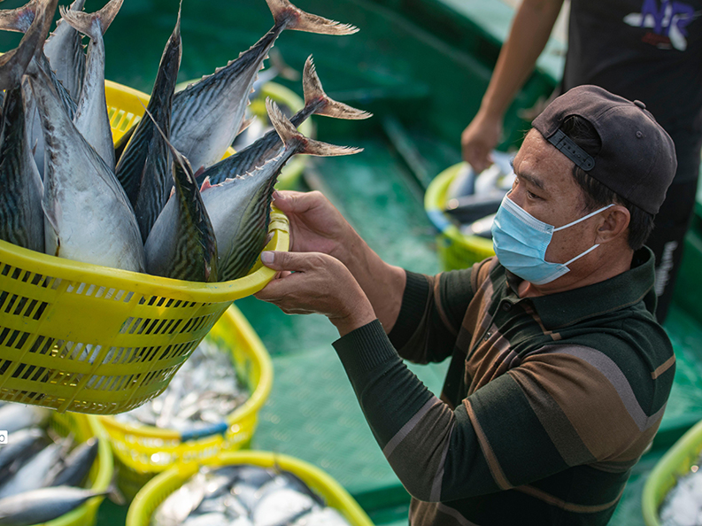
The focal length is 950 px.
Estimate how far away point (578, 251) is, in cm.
139.1
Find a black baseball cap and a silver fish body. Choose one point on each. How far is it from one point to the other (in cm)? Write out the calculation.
Black baseball cap: pixel (621, 143), depth ≈ 131.2 cm
Silver fish body: pixel (235, 82), depth ≈ 141.6 cm
Offset across the image ≈ 54.3 cm
Depth offset = 141.6 - 131.2 = 10.4 cm
Distance = sqrt(offset across the image^2 + depth offset^2) = sqrt(54.3^2 + 10.4^2) = 55.3 cm
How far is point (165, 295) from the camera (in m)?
1.156
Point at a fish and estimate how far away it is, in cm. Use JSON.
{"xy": [148, 143], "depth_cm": 134.8}
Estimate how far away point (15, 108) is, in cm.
114.0
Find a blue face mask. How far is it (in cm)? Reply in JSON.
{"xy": [528, 243], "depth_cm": 141.9}
